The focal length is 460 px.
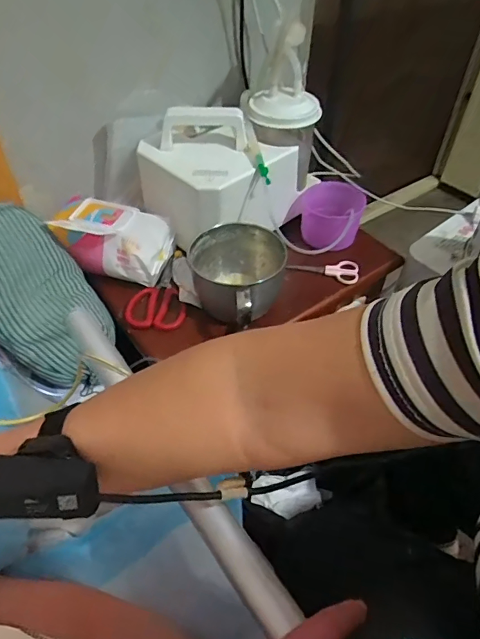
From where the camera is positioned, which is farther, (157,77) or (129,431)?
(157,77)

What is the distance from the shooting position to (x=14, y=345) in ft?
2.017

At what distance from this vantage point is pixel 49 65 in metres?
0.657

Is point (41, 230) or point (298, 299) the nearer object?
point (41, 230)

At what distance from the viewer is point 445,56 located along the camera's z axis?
2.581 ft

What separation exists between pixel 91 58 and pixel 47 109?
99 mm

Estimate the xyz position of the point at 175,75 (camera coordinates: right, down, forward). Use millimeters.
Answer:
(-99, -373, 697)

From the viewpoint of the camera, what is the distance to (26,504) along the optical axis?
27.1 cm

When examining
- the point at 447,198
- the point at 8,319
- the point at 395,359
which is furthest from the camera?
the point at 447,198

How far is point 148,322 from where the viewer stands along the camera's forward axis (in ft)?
2.183

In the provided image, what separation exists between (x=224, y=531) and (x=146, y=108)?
0.646 metres

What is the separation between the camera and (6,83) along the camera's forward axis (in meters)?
0.651

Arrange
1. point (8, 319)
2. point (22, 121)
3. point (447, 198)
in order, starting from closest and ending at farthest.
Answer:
point (8, 319) → point (22, 121) → point (447, 198)

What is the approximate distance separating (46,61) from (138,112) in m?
0.144

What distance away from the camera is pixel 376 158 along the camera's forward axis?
4.129 ft

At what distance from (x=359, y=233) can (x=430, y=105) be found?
16.92 inches

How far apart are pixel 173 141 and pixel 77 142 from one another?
154 millimetres

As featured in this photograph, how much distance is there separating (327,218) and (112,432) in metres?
0.550

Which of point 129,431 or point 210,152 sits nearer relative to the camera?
point 129,431

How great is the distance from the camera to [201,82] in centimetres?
70.9

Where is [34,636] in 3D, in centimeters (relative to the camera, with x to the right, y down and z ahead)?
(-13.6, 21.0, 30.1)

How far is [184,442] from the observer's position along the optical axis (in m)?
0.281

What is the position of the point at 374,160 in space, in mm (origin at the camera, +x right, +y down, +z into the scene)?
(377, -445, 1274)
